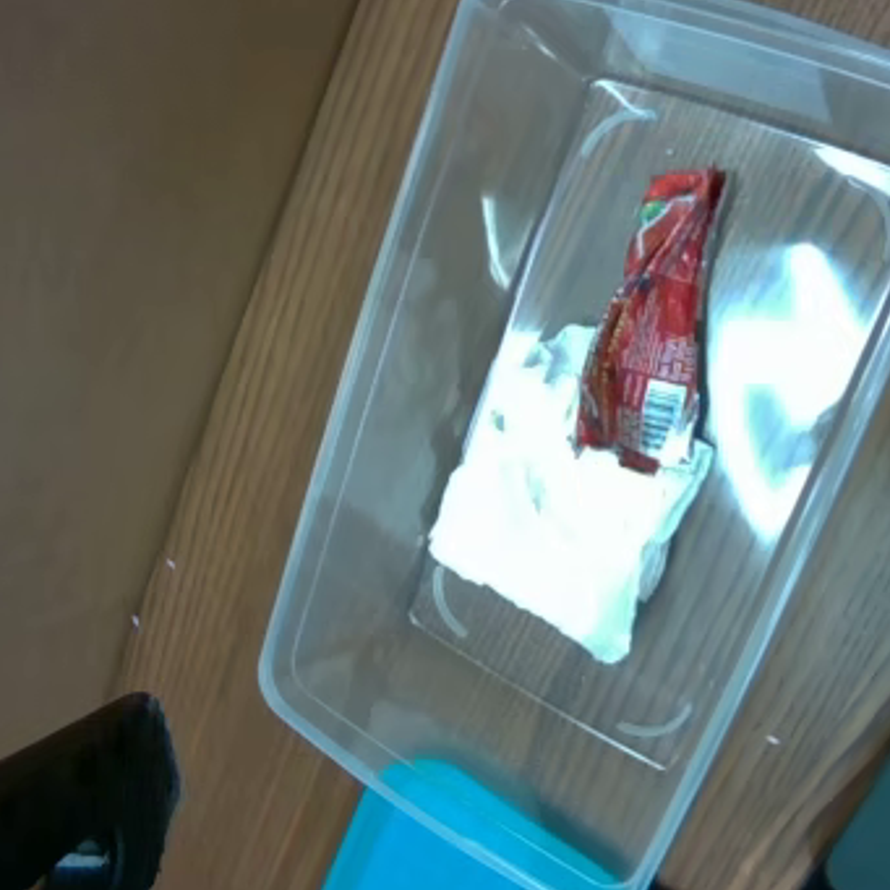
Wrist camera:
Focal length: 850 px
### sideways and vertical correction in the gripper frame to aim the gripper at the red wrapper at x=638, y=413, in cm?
2.5 right and 7.0 down

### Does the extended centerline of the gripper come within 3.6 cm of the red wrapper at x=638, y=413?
No

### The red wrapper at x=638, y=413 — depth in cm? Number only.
35.6

